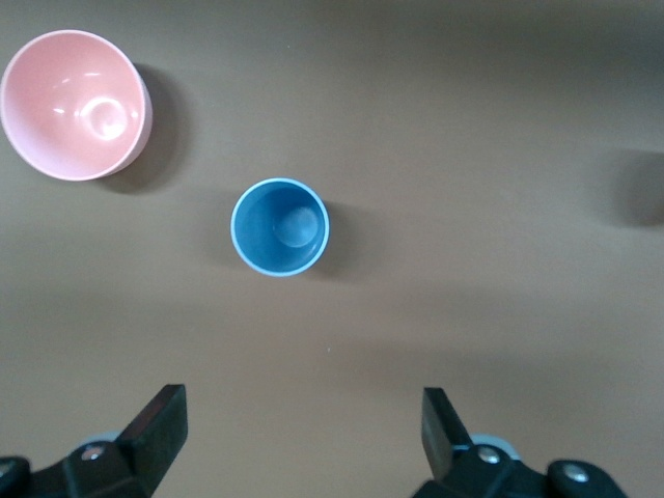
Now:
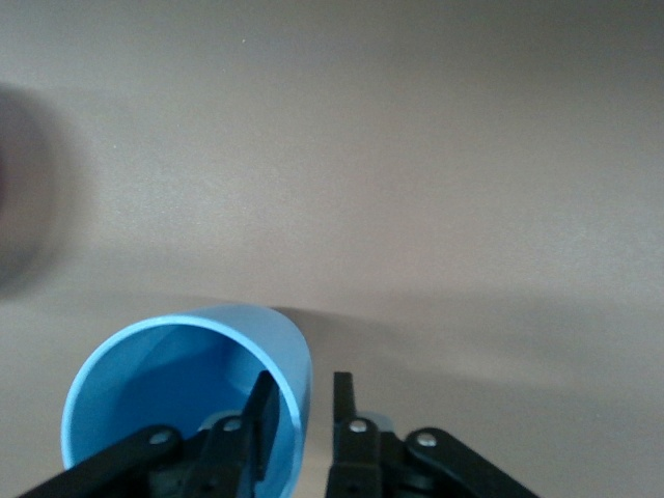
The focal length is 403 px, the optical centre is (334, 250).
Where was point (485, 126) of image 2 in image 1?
[420, 101]
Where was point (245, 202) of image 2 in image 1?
[288, 140]
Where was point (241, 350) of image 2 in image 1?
[284, 221]
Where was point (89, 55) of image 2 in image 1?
[197, 50]
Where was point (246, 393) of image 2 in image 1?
[287, 245]
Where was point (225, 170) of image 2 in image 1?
[277, 121]
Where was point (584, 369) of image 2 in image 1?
[467, 235]
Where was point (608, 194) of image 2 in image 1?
[484, 141]
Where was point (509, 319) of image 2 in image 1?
[429, 207]
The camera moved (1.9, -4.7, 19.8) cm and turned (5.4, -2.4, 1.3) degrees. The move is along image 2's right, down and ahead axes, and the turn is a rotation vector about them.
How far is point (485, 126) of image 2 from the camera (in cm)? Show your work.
Match in image 1: (420, 101)
Lens distortion: small
Without the rotation = (420, 101) rotated by (-5.4, 2.4, -1.3) degrees = (432, 140)
Shift in x = 432 - 485 = -53 px
Pixels from centre = 432 - 334 = 98 px
Depth = (focal length × move right - pixels from centre × move ahead) / shift = (403 × 1.9 - 98 × 19.8) / (-53) = (765.7 - 1940.4) / (-53) = -1174.7 / (-53) = 22.2 cm
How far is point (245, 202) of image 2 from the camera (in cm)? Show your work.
Match in image 1: (288, 140)
Lens distortion: small
Without the rotation = (288, 140) rotated by (-5.4, 2.4, -1.3) degrees = (304, 181)
Shift in x = 304 - 245 = 59 px
Pixels from centre = 304 - 334 = -30 px
Depth = (focal length × move right - pixels from centre × move ahead) / shift = (403 × 1.9 - (-30) × 19.8) / 59 = (765.7 - (-594)) / 59 = 1359.7 / 59 = 23.0 cm
